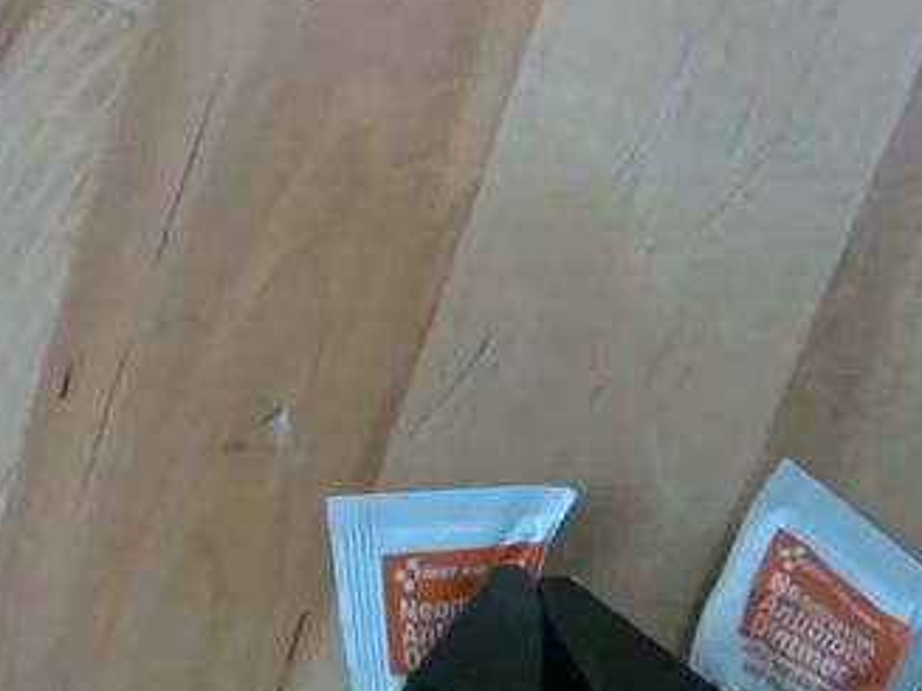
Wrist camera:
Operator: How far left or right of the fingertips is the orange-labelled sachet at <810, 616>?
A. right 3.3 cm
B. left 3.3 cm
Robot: A
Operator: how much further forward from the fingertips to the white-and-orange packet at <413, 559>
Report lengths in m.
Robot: 0.007 m
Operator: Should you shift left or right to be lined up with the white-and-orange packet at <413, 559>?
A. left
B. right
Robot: A
